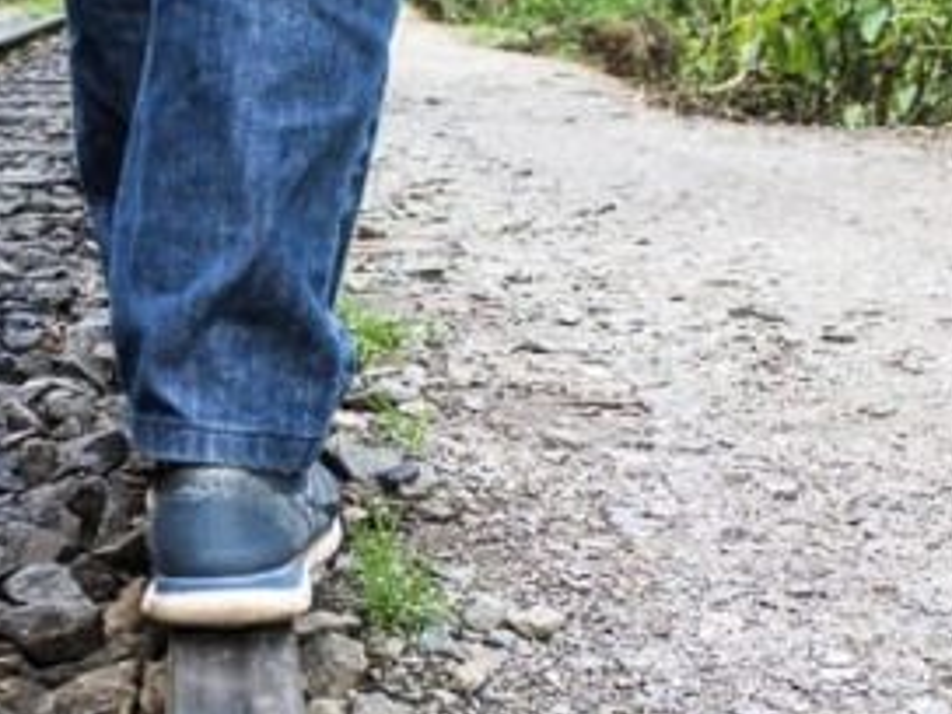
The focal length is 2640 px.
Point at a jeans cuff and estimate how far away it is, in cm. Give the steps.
Location: (222, 446)
Opposite edges: (131, 435), (316, 456)
Size in pixels = √((316 − 131)² + (456 − 435)²) = 186 px
Real size ≈ 9.6 cm
Depth = focal length × real size ÷ size in pixels = 2640 × 9.6 ÷ 186 = 136.3 cm
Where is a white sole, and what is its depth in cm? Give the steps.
Location: (246, 596)
Opposite edges: (155, 621), (337, 551)
Size in pixels = √((337 − 155)² + (621 − 551)²) = 195 px
Real size ≈ 9.7 cm
Depth = focal length × real size ÷ size in pixels = 2640 × 9.7 ÷ 195 = 131.3 cm
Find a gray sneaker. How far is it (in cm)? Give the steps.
Location: (239, 544)
Opposite edges: (148, 586), (337, 509)
Size in pixels = √((337 − 148)² + (586 − 509)²) = 204 px
Real size ≈ 10.3 cm
Depth = focal length × real size ÷ size in pixels = 2640 × 10.3 ÷ 204 = 133.3 cm
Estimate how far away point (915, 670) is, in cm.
143.4
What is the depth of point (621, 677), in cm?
144.2
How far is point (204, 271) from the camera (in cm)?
132.8
